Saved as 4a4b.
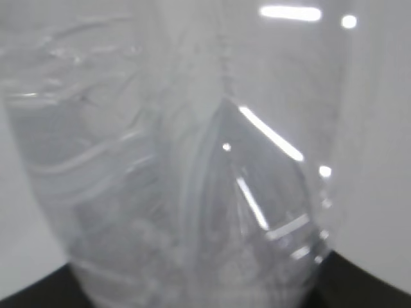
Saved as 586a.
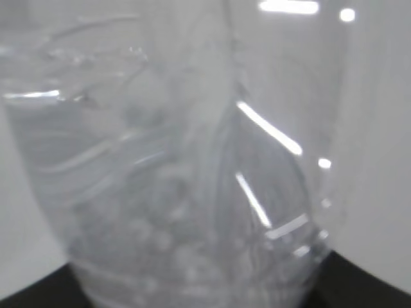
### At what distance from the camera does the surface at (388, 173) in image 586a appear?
around 30.2 centimeters

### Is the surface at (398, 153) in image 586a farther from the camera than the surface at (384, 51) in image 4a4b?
no

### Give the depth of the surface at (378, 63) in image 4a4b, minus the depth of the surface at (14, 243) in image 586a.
7.4 centimeters

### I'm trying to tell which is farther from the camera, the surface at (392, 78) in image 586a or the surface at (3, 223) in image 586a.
the surface at (392, 78) in image 586a

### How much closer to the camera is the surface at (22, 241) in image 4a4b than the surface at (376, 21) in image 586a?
5.5 centimeters

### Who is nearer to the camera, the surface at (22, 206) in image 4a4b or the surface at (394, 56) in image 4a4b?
the surface at (22, 206) in image 4a4b

